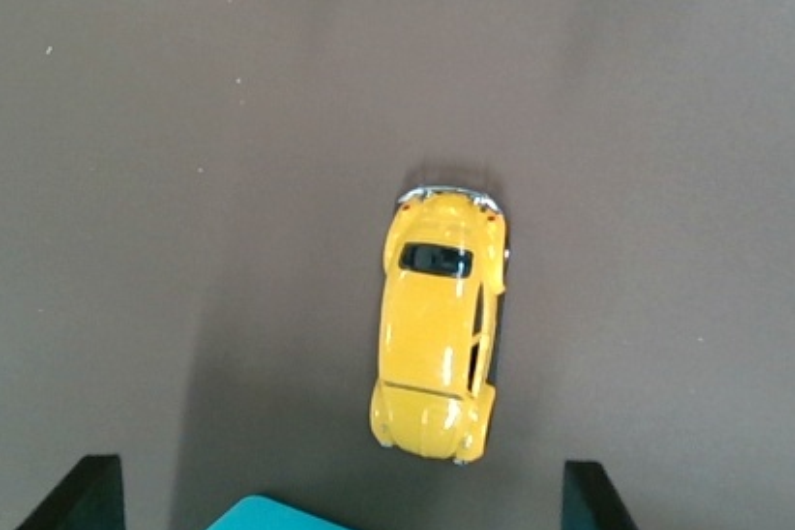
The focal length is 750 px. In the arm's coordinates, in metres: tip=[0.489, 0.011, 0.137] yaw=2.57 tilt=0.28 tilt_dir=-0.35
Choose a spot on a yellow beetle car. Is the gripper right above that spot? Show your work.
Yellow beetle car: pixel (445, 325)
Going straight down, the gripper lands at: (448, 319)
Error right in the picture: about -0.001 m
Error up in the picture: about -0.003 m
Picture right, in the arm's axes = (cos(yaw), sin(yaw)) = (cos(2.57), sin(2.57)) = (-0.841, 0.541)
Picture up, in the arm's axes = (-sin(yaw), cos(yaw)) = (-0.541, -0.841)
Move = error right * picture right + error up * picture up = -0.001 * (-0.841, 0.541) + (-0.003) * (-0.541, -0.841) = (0.002, 0.002) m
Goal = tip + move = (0.489, 0.011) + (0.002, 0.002) = (0.491, 0.013) m
Length of the move = sqrt(0.002^2 + 0.002^2) = 0.003 m
Lined up (within 0.02 m)? 0.003 < 0.02, so yes
